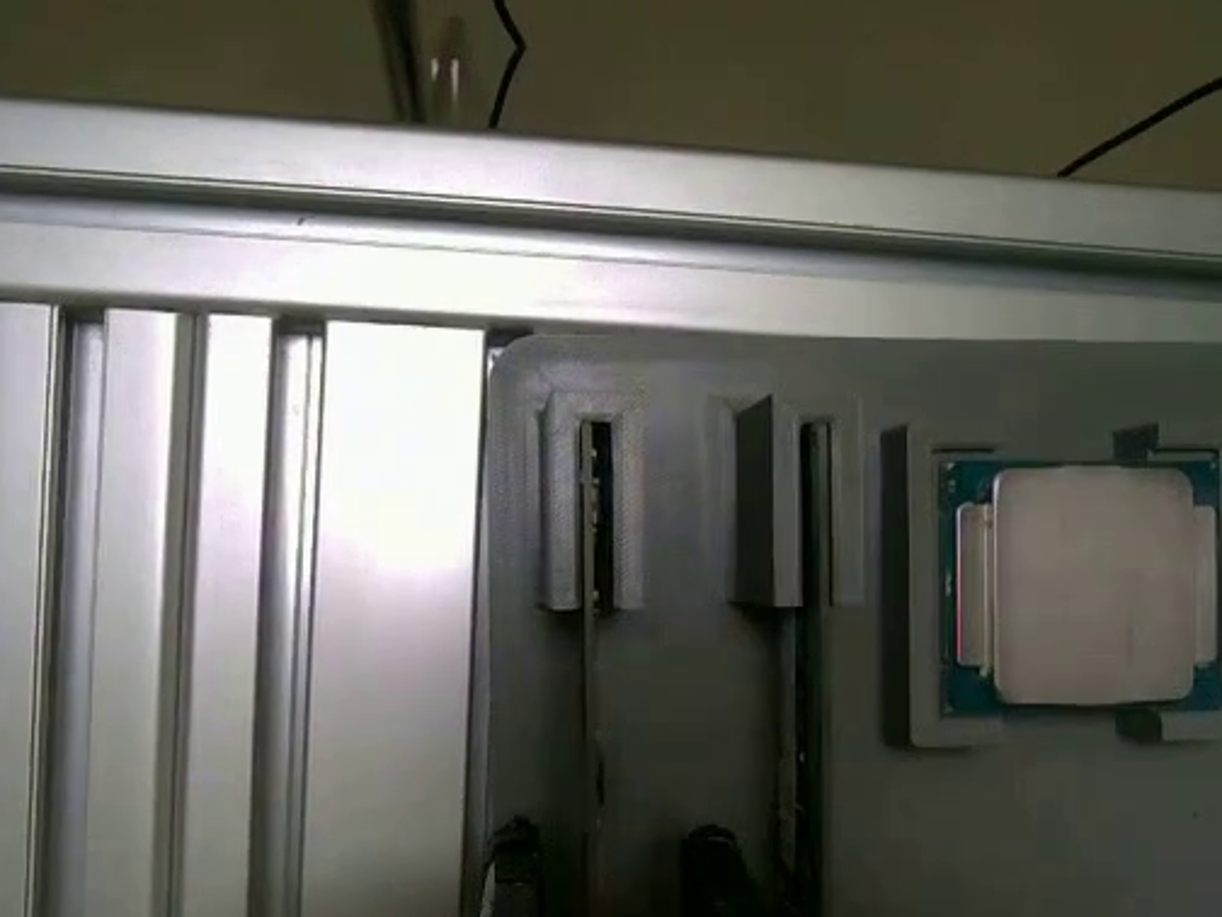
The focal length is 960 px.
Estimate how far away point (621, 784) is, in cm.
17.3
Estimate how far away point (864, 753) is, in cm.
17.6
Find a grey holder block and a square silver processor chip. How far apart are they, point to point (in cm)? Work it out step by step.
Grey holder block: pixel (568, 408), depth ≈ 15.3 cm
Square silver processor chip: pixel (1085, 602), depth ≈ 16.6 cm
Offset in the image plane ≈ 9.6 cm
Depth offset = 16.6 − 15.3 = 1.3 cm
Straight-line distance = √(offset in the image plane² + depth offset²) = √(9.6² + 1.3²) = 9.7 cm
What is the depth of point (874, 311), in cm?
18.5
